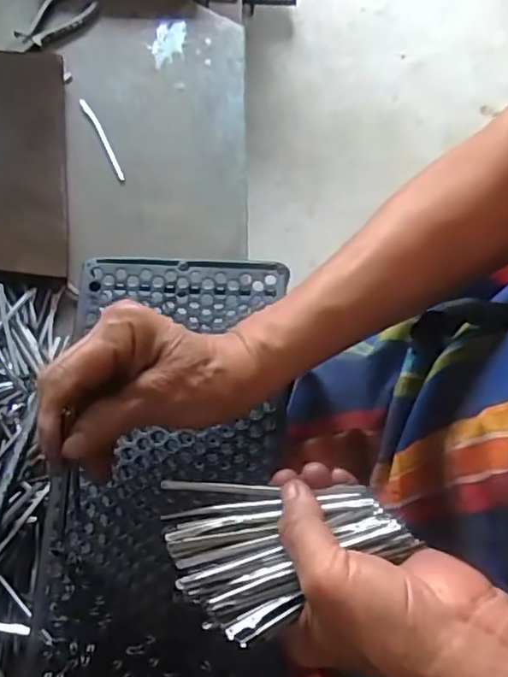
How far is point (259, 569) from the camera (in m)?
0.295
